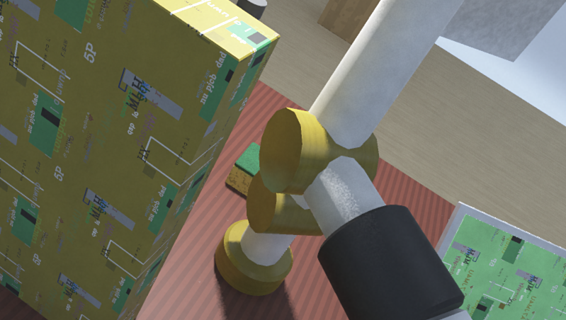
Q1. How far away from the viewer does pixel 65,14 sit? I need it in cm. Answer in a sentence.
A1. The depth is 27.8cm.

Q2. If I'm looking through this camera, how far away is pixel 0,54? I need it in cm. Answer in a sentence.
A2. I'd say 31.2cm.

Q3. Which has the larger depth value, pixel 136,299 or pixel 397,26? Answer in a sentence.
A3. Pixel 136,299 lies farther out.

Q4. Pixel 19,237 or pixel 516,279: which one is nearer the camera? Answer in a sentence.
A4. I'd say pixel 19,237.

Q5. How far away does pixel 231,212 sit from the point where this was shot? I need it in cm. Answer in a sentence.
A5. It's roughly 62.6cm from the lens.

Q6. Between pixel 231,212 and pixel 397,26, how far is it? I need it in cm. Answer in a sentence.
A6. My estimate is 35.5cm.

